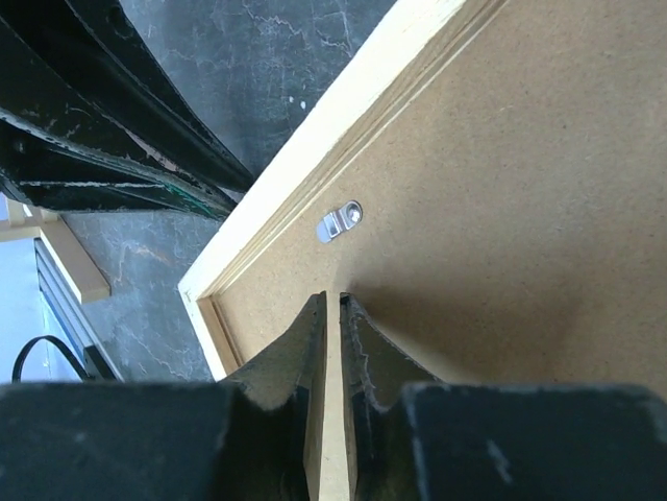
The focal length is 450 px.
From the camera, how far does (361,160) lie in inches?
5.53

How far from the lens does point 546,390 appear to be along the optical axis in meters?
0.033

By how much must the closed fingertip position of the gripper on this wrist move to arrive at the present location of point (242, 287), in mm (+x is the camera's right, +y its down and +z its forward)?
(-41, -1, 56)

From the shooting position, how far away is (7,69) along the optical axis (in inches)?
4.44

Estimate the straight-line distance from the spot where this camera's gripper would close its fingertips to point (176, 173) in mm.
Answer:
75

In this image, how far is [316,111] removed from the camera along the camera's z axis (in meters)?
0.136

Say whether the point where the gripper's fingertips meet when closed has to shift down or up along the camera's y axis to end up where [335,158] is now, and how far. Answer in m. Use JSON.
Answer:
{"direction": "up", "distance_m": 0.046}

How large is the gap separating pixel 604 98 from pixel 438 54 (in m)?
0.040

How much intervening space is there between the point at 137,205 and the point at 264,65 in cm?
7.8

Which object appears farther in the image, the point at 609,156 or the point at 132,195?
the point at 132,195

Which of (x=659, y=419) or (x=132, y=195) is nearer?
(x=659, y=419)

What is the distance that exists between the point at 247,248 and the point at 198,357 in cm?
13.0

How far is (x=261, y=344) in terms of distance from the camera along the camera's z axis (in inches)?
7.97

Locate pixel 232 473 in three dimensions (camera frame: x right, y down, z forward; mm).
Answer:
(-7, 16, 32)

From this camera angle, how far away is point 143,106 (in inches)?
6.13

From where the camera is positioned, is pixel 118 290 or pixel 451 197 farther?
pixel 118 290

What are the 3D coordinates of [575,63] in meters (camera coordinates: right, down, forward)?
(0.051, -0.039, 0.093)

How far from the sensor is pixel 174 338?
305mm

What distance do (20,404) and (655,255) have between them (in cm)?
10.5

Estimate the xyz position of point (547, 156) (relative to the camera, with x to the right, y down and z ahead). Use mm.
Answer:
(48, -21, 101)

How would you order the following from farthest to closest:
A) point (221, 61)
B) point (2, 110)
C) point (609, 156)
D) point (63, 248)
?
point (63, 248) → point (221, 61) → point (2, 110) → point (609, 156)

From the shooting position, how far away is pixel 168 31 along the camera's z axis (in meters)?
0.233

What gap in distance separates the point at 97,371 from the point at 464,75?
1.454 ft

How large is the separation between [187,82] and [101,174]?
3.38 inches

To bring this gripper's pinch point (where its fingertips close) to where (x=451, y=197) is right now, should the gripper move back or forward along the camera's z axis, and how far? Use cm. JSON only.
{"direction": "back", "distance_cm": 3.0}

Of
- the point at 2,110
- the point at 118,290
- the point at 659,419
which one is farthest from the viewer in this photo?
the point at 118,290

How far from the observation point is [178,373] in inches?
12.21
